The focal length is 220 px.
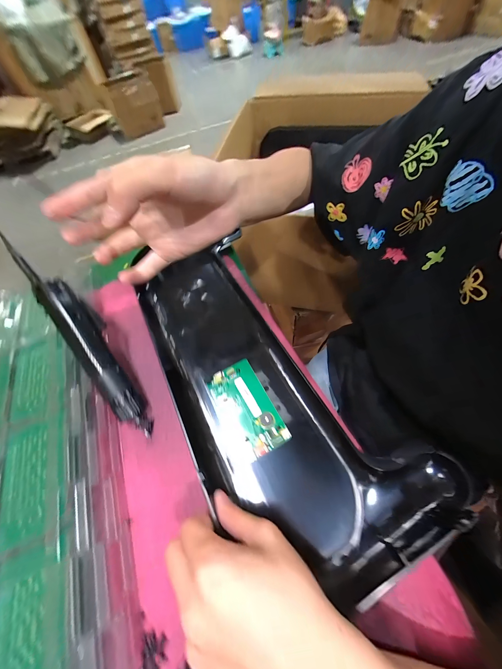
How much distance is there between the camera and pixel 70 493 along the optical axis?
0.20 meters

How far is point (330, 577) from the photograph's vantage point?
7.09 inches

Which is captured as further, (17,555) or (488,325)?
(488,325)

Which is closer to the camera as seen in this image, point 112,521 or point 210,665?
point 210,665

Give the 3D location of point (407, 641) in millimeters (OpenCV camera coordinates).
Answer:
(119, 233, 169)

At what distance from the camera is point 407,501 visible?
0.20 meters

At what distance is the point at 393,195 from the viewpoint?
23.4 centimetres

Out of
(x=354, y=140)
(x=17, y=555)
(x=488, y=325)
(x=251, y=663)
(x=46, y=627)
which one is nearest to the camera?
(x=251, y=663)

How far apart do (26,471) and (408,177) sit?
0.48m

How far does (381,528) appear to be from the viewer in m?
0.20

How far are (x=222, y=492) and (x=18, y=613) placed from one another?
17.2 cm

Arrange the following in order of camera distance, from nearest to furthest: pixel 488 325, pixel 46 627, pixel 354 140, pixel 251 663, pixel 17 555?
pixel 251 663 → pixel 46 627 → pixel 17 555 → pixel 488 325 → pixel 354 140

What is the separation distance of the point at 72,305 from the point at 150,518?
0.832ft

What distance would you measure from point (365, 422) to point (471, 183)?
0.32m

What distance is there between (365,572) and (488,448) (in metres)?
0.18

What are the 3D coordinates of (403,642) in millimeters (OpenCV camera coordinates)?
(116, 235, 169)

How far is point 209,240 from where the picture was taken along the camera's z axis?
21.3 cm

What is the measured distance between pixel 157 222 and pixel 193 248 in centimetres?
3.7

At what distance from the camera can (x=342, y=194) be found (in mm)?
274

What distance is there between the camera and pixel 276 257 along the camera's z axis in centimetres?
51.2

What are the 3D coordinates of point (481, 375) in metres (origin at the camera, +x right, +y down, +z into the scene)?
(0.251, 0.045, 0.242)

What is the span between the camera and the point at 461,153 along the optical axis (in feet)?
0.61

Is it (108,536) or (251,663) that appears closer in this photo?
(251,663)
